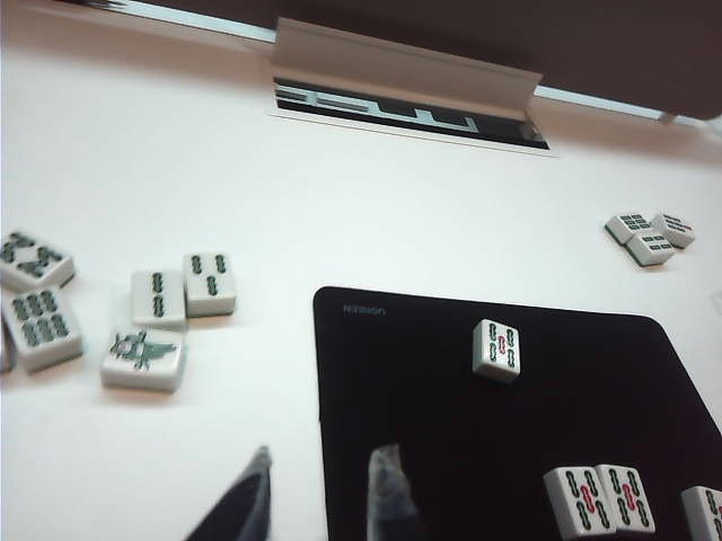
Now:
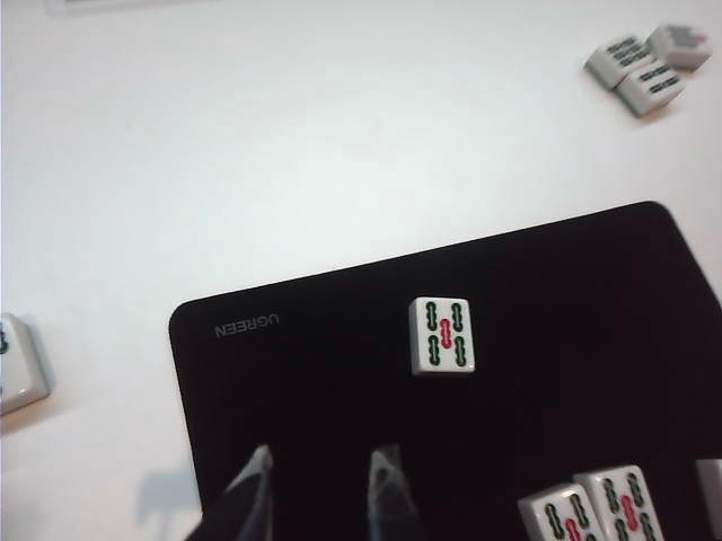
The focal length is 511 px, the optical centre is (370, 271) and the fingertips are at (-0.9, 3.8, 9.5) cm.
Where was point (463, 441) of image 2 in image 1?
[504, 424]
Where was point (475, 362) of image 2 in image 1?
[520, 369]
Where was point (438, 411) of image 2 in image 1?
[488, 401]
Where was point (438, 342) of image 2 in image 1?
[496, 348]
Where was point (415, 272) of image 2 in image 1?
[480, 312]
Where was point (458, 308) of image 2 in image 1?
[511, 333]
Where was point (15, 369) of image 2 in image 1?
[227, 284]
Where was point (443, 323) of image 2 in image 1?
[500, 338]
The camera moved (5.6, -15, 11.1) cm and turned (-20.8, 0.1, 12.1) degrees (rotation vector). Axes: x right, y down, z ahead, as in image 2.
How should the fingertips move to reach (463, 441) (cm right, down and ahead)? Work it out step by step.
In image 1: (504, 424)
Lens distortion: small
Without the rotation = (504, 424) rotated by (20.8, -0.1, -12.1) degrees = (508, 205)
Disparity in y = 205 - 441 = -236 px
Pixels from centre = 205 - 271 = -66 px
Depth = (focal length * move down - pixels from centre * move ahead) / disparity = (511 * (-15) - (-66) * 11.1) / (-236) = (-7665 - (-732.6)) / (-236) = -6932.4 / (-236) = 29.4 cm
Right of the camera = (x - centre x) * depth / focal length = (463 - 370) * 29.4 / 511 = 5.4 cm
Down from the camera = (y - centre y) * depth / focal length = (441 - 271) * 29.4 / 511 = 9.8 cm
From the fingertips = (right, down, depth) - fingertips = (5.4, 9.8, 29.4) - (-0.9, 3.8, 9.5) = (6.3, 6.0, 19.9) cm
Is that point where the fingertips would close? no
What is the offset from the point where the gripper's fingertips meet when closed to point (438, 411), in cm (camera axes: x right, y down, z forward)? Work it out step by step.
In image 1: (488, 401)
Lens distortion: small
Without the rotation = (488, 401) rotated by (20.8, -0.1, -12.1) degrees = (490, 187)
Disparity in y = 187 - 411 = -224 px
Pixels from centre = 187 - 271 = -84 px
Depth = (focal length * move down - pixels from centre * move ahead) / disparity = (511 * (-15) - (-84) * 11.1) / (-224) = (-7665 - (-932.4)) / (-224) = -6732.6 / (-224) = 30.1 cm
Right of the camera = (x - centre x) * depth / focal length = (438 - 370) * 30.1 / 511 = 4.0 cm
Down from the camera = (y - centre y) * depth / focal length = (411 - 271) * 30.1 / 511 = 8.2 cm
From the fingertips = (right, down, depth) - fingertips = (4.0, 8.2, 30.1) - (-0.9, 3.8, 9.5) = (4.9, 4.4, 20.6) cm
Is that point where the fingertips would close? no
